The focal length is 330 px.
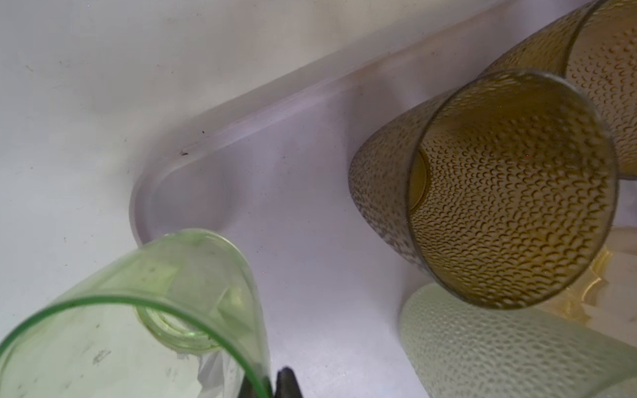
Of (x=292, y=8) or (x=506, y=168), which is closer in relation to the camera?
(x=506, y=168)

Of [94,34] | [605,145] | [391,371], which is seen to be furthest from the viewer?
[391,371]

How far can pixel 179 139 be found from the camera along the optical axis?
186mm

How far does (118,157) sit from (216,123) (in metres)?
0.060

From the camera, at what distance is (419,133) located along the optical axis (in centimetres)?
11.7

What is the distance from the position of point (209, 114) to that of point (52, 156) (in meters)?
0.094

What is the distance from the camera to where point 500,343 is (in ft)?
0.503

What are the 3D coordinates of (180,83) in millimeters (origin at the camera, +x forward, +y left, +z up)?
(184, 82, 63)

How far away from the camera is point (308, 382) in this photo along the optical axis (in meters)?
0.218

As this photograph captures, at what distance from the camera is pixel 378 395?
230 millimetres

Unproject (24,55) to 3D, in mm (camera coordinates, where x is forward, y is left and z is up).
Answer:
(163, 166, 76)

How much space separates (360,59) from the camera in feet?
0.675

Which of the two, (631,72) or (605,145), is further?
(631,72)

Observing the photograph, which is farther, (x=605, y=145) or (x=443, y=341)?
(x=443, y=341)

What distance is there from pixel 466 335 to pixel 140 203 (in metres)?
0.181

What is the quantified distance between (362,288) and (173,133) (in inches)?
5.80

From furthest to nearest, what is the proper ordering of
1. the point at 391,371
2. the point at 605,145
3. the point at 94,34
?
the point at 391,371 → the point at 94,34 → the point at 605,145

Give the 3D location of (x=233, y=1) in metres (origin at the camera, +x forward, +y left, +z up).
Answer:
(0.187, 0.050, 0.108)

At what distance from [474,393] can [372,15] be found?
0.189 m

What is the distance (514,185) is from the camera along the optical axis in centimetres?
16.8

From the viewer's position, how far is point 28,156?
6.60 inches

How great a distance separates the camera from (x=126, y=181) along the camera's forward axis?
0.182 meters

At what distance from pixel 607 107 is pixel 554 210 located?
0.281 feet
